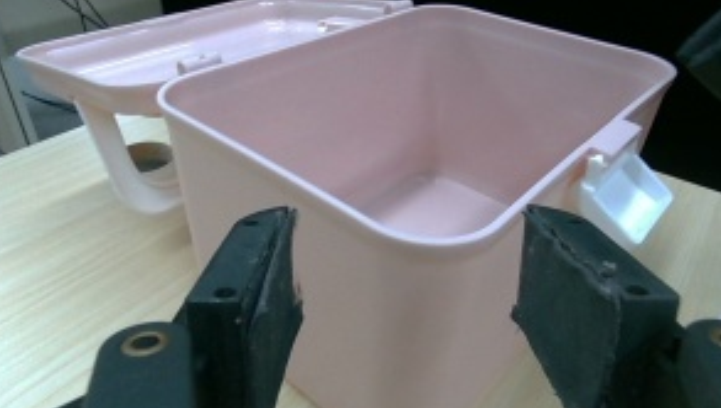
### Camera distance of the point at (321,129)?
(A) 1.5 in
(B) 6.0 in
(C) 3.0 in
(D) 12.2 in
D

### What's farther from the viewpoint: the point at (23,188) or the point at (249,377)?
(A) the point at (23,188)
(B) the point at (249,377)
A

### Checking: how far is the point at (513,364) from the point at (249,377)?
(A) 9.0 in
(B) 5.4 in
A

### what's the real distance the point at (321,129) to the point at (23,188)
(A) 9.2 in
(B) 18.1 in
A

